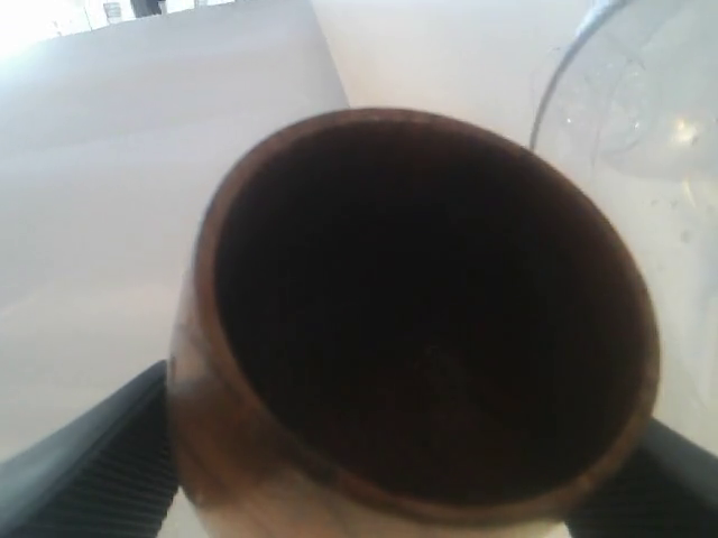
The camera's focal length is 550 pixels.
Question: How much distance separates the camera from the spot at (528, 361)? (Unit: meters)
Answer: It's roughly 0.104 m from the lens.

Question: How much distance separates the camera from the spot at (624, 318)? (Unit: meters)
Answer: It's roughly 0.082 m from the lens.

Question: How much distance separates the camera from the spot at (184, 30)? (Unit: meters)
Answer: It's roughly 0.578 m from the lens.

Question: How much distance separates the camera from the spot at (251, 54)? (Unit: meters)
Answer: It's roughly 0.592 m from the lens.

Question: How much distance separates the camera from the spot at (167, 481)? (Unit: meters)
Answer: It's roughly 0.105 m from the lens.

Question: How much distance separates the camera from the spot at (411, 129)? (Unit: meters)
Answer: It's roughly 0.090 m from the lens.

